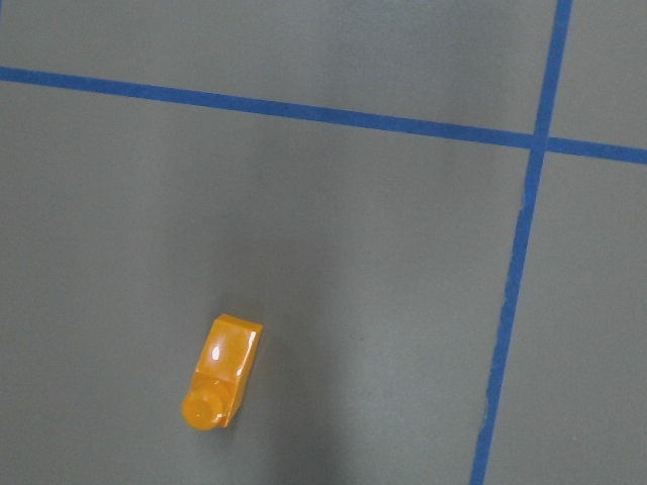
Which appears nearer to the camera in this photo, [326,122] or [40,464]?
[326,122]

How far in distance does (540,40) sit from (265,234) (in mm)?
230

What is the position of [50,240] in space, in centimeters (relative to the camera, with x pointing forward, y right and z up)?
(34.8, -20.5, 0.0)

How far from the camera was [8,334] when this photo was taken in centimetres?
35.5

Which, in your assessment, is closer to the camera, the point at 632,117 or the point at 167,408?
the point at 632,117

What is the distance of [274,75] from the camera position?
0.329 metres

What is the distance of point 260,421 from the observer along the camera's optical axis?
34.5cm

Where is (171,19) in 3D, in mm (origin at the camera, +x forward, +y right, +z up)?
(332, -109, 158)

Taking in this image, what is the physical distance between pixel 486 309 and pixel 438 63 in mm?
174

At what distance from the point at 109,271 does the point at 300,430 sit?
0.184 m

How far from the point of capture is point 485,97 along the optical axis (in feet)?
1.049

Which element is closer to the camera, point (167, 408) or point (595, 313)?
point (595, 313)

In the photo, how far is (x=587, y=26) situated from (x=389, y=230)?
0.190 meters

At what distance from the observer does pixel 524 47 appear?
31.6cm

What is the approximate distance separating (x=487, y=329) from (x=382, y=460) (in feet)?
0.399

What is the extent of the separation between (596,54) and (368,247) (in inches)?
7.90

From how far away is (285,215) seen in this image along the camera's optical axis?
1.098 ft

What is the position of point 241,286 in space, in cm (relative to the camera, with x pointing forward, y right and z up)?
(34.0, -6.1, -3.3)

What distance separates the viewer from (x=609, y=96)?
314 millimetres

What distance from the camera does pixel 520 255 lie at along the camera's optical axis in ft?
1.064

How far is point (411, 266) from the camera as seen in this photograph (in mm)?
330
